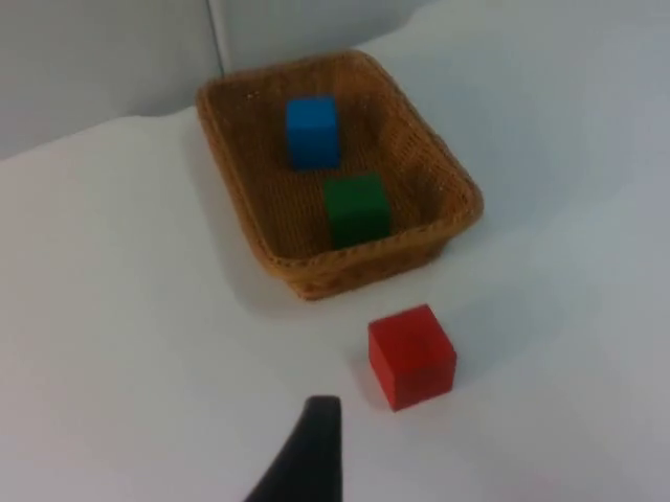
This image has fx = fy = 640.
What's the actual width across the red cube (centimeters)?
6.4

